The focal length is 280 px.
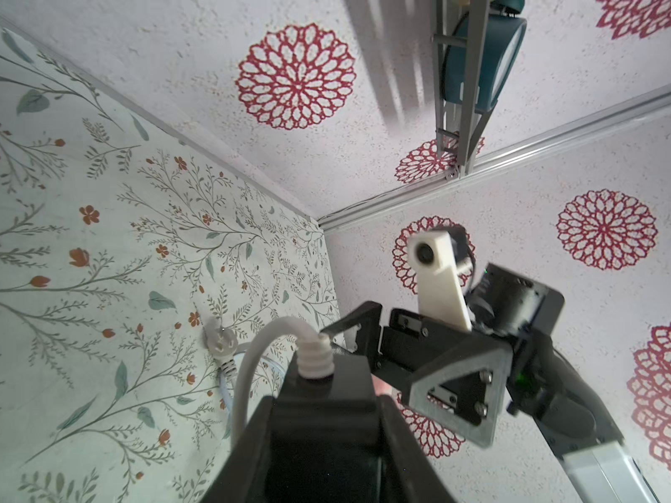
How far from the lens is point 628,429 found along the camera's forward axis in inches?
22.77

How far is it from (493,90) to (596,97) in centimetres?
46.8

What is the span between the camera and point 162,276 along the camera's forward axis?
29.1cm

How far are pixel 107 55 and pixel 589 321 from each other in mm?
929

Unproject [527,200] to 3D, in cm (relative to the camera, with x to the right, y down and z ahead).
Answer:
(47.4, -11.8, 70.0)

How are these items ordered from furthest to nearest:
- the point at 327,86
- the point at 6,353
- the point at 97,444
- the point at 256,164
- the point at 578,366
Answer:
1. the point at 578,366
2. the point at 256,164
3. the point at 327,86
4. the point at 97,444
5. the point at 6,353

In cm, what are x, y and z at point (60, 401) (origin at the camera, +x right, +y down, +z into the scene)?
(-19.3, 9.9, 19.4)

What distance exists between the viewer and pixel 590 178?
2.158 feet

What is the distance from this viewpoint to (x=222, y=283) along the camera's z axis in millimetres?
367

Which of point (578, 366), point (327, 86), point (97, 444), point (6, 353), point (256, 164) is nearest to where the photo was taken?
point (6, 353)

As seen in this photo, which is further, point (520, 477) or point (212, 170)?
point (520, 477)

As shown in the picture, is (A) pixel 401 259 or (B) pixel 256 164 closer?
(B) pixel 256 164

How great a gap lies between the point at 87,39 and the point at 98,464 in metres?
0.360

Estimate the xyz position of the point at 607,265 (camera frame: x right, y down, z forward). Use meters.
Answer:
(0.597, 0.029, 0.627)

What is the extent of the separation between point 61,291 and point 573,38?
2.242 feet

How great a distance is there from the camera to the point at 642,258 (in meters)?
0.606

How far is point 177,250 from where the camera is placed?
1.034ft

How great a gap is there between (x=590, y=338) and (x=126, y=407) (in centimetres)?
82.7

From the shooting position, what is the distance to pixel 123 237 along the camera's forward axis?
0.264 meters

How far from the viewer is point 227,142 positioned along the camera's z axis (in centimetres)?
45.7

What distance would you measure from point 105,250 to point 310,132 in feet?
1.149

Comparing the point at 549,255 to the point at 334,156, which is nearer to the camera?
the point at 334,156

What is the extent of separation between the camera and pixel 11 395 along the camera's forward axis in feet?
0.571
